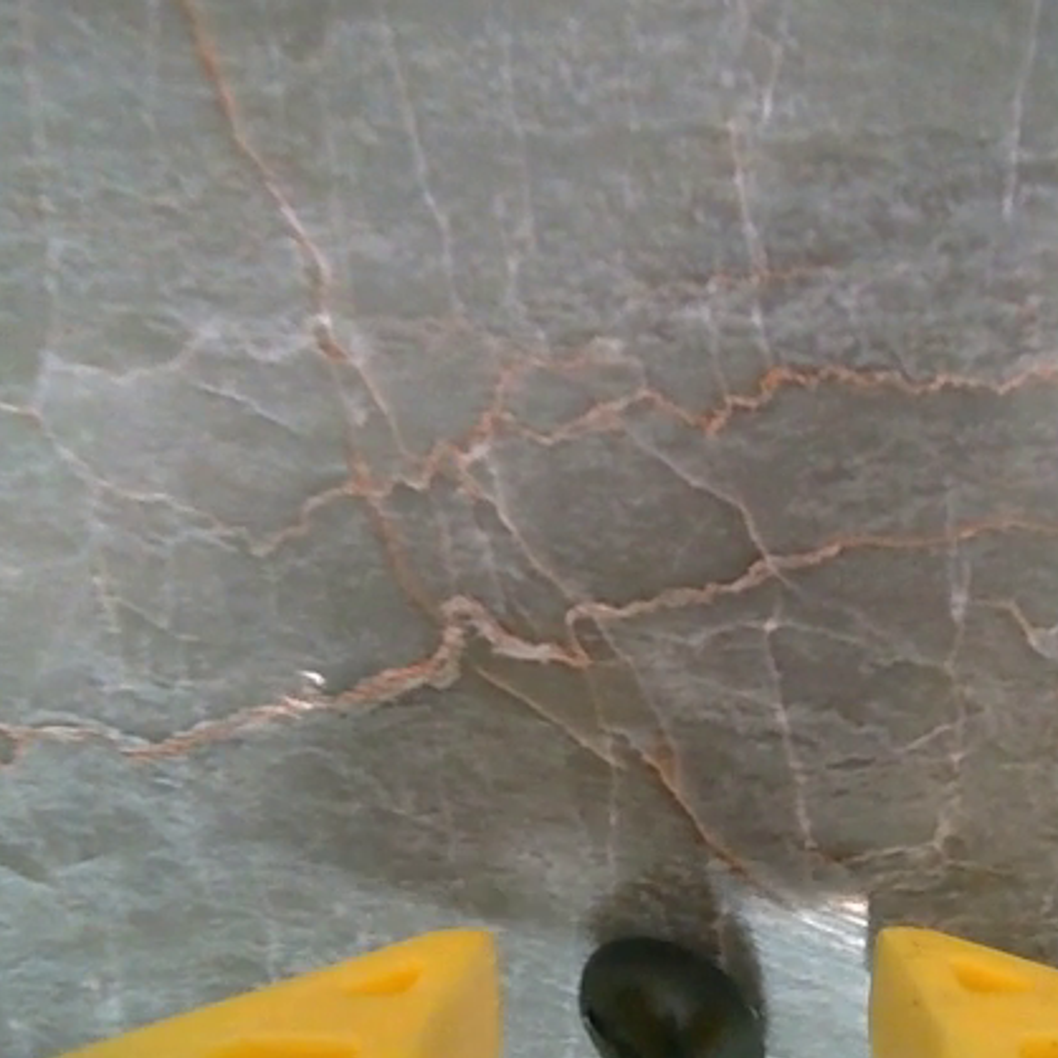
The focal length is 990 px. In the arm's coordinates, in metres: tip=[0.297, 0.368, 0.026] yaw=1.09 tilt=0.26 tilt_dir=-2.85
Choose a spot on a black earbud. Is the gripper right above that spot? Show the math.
Black earbud: pixel (674, 1026)
Going straight down, the gripper lands at: (688, 959)
Offset right in the image ~ -0.001 m
Offset up in the image ~ -0.005 m
Image right, in the arm's axes = (cos(yaw), sin(yaw)) = (cos(1.09), sin(1.09)) = (0.462, 0.887)
Image up, in the arm's axes = (-sin(yaw), cos(yaw)) = (-0.887, 0.462)
Move = offset right * image right + offset up * image up = -0.001 * (0.462, 0.887) + (-0.005) * (-0.887, 0.462) = (0.004, -0.003) m
Target = tip + move = (0.297, 0.368) + (0.004, -0.003) = (0.301, 0.365) m
Length of the move = sqrt(0.004**2 + (-0.003)**2) = 0.005 m
Lined up (within 0.02 m)? 0.005 < 0.02, so yes
